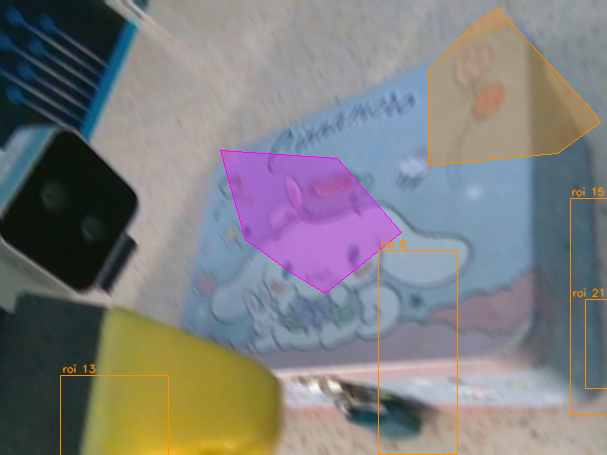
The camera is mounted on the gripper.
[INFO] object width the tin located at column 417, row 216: 186 mm.
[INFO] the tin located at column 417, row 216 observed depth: 206 mm.
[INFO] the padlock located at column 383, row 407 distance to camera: 240 mm.
